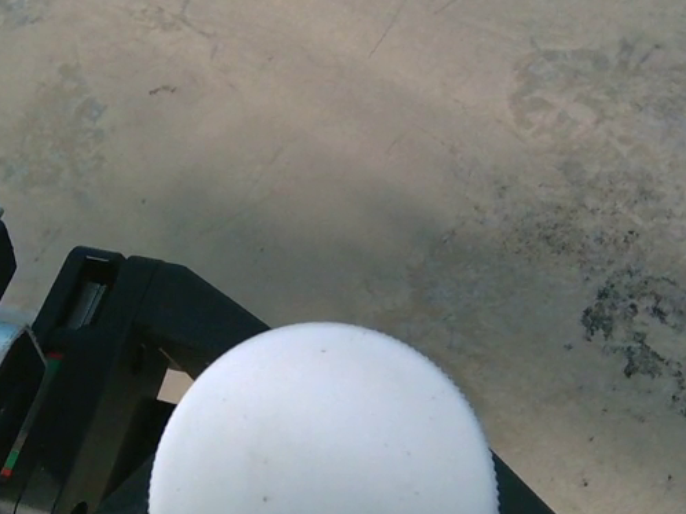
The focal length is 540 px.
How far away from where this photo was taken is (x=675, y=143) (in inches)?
12.50

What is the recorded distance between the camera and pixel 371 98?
36.4 centimetres

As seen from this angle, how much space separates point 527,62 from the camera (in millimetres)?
357

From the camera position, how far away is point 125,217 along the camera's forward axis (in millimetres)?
356

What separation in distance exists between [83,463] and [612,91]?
1.136 ft

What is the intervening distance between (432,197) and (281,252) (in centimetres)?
9.7

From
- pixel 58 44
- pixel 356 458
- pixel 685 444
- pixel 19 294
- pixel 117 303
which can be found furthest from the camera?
pixel 58 44

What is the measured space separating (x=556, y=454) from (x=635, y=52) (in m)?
0.25

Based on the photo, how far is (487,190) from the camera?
1.061 feet

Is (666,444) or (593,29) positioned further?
(593,29)

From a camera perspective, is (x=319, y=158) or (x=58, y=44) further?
(x=58, y=44)

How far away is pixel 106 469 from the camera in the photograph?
132mm

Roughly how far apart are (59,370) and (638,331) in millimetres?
266

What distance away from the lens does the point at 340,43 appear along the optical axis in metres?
0.39

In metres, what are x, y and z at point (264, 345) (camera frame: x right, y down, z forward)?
(-0.011, 0.012, 0.071)

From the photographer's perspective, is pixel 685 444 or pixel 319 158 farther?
pixel 319 158

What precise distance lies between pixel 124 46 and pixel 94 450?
0.39 m

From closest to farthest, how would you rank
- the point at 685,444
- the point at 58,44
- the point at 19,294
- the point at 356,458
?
the point at 356,458 → the point at 685,444 → the point at 19,294 → the point at 58,44

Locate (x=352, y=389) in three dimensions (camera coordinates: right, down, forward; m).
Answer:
(0.001, 0.017, 0.068)

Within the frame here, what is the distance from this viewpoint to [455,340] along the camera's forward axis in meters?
0.29

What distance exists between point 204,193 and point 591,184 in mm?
237

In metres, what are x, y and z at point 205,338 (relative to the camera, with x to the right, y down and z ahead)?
(-0.036, 0.021, 0.138)

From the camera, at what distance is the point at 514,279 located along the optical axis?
0.30 metres
